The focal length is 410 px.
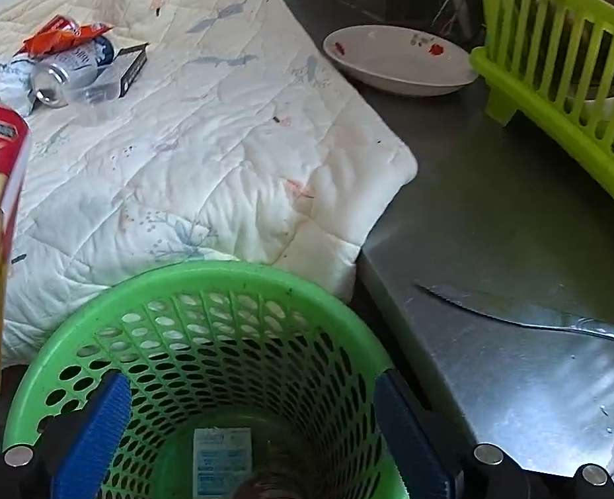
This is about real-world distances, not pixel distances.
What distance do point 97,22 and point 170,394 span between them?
1.753ft

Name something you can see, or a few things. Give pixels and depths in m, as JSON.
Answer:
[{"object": "basket", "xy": [357, 329], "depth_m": 0.264}, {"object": "white dish", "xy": [395, 61], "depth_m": 0.461}, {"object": "steel counter", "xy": [482, 229], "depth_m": 0.285}, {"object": "knife", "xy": [535, 315], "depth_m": 0.238}]

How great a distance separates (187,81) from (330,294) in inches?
11.64

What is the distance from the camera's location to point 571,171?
1.121 feet

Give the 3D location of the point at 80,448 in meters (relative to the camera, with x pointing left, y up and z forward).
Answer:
(0.049, -0.044, 0.071)

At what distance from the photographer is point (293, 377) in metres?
0.360

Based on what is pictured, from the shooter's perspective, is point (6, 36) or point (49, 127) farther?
point (6, 36)

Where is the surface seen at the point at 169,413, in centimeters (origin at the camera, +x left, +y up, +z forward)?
(14.5, -17.7, 39.5)

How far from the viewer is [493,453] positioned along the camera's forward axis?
0.246 ft

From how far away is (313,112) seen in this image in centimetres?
36.2

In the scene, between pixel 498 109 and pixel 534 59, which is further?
pixel 498 109

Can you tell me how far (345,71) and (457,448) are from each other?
0.411 metres

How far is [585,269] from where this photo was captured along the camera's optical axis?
26.4 cm

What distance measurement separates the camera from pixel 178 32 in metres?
0.494

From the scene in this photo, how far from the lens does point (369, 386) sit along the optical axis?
25.3 centimetres

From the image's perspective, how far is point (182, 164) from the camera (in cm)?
31.0

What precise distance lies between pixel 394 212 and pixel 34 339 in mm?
305

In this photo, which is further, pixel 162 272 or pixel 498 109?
pixel 498 109
